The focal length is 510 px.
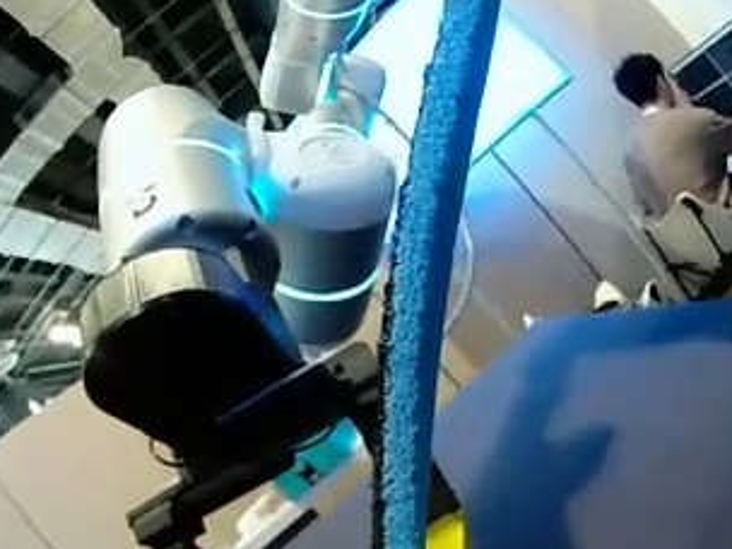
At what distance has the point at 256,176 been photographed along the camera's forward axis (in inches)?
13.04

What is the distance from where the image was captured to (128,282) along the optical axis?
15.7 cm

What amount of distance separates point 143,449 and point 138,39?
4.890 m

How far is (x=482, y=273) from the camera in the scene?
84.75 inches

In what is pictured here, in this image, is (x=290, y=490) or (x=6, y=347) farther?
(x=6, y=347)

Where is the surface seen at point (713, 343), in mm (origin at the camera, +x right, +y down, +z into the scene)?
(295, 44, 359)

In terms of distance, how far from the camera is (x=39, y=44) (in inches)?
165.59

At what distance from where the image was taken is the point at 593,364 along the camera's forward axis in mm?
543

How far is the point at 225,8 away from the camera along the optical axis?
18.880 feet

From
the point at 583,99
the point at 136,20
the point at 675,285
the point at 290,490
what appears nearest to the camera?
the point at 290,490

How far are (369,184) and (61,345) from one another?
27.929 feet

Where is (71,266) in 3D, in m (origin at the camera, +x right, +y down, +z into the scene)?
(-4.431, -0.354, 6.808)

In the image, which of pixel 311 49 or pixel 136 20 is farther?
pixel 136 20

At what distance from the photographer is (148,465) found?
239.7 centimetres

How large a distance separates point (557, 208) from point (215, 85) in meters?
6.118

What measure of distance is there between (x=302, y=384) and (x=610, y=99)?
2432mm

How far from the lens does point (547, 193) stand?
6.740 feet

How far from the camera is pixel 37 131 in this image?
15.832 feet

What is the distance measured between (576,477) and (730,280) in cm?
185.1

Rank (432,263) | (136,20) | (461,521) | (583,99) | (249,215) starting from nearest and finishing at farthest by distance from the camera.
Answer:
(432,263) < (461,521) < (249,215) < (583,99) < (136,20)

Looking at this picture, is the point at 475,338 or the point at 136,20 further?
the point at 136,20

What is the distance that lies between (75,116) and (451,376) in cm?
542.4

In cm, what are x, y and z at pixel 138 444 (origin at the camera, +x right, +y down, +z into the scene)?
(-124.3, 84.6, 243.8)
